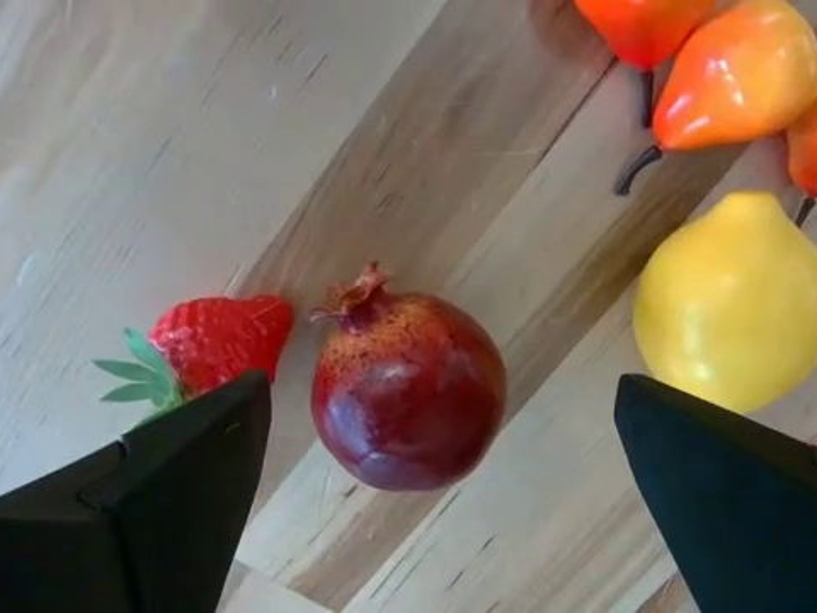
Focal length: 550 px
With a horizontal ruler's zero at the left edge of the photo, which has the smaller reading, the strawberry near [201, 346] or the yellow lemon?
A: the strawberry
B: the yellow lemon
-> A
Which is horizontally closer to the image's left edge, the yellow lemon or the dark-red fruit near [407, 390]?
A: the yellow lemon
B: the dark-red fruit
-> B
After rotating the image a quarter turn to the right, would the dark-red fruit near [407, 390] sit above or below the strawberry near [201, 346]?
A: above
B: below
-> B
